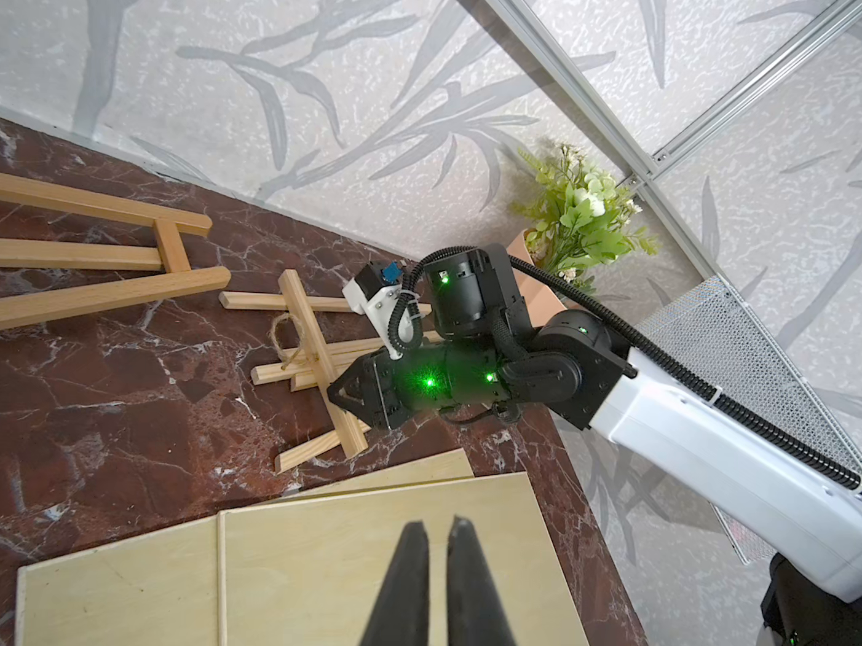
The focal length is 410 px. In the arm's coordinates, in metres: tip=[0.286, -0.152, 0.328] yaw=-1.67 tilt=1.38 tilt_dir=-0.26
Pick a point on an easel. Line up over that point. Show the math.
Easel: pixel (323, 359)
Spot straight below the gripper: below the picture
Offset right in the picture ≈ 0.066 m
Offset up in the picture ≈ 0.284 m
Picture right, in the arm's axes = (cos(yaw), sin(yaw)) = (cos(-1.67), sin(-1.67)) = (-0.099, -0.995)
Picture up, in the arm's axes = (-sin(yaw), cos(yaw)) = (0.995, -0.099)
Move = offset right × picture right + offset up × picture up = 0.066 × (-0.099, -0.995) + 0.284 × (0.995, -0.099) = (0.276, -0.094) m
New position = tip + move = (0.286, -0.152) + (0.276, -0.094) = (0.562, -0.246) m
Length of the move = √(0.276² + (-0.094)²) = 0.292 m
Lined up to begin with (within 0.02 m)? 0.292 ≥ 0.02, so no
